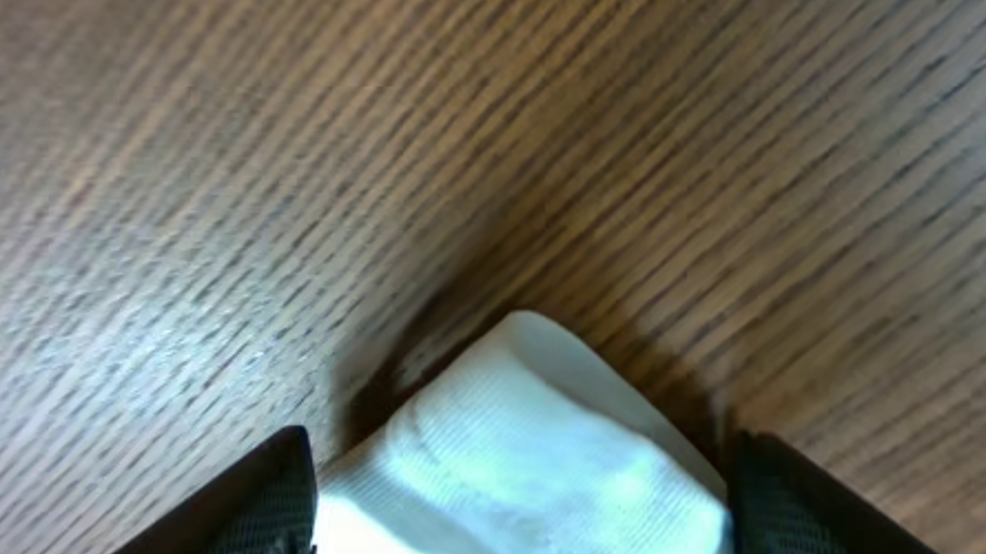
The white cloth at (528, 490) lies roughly 4 mm from the fingertips.
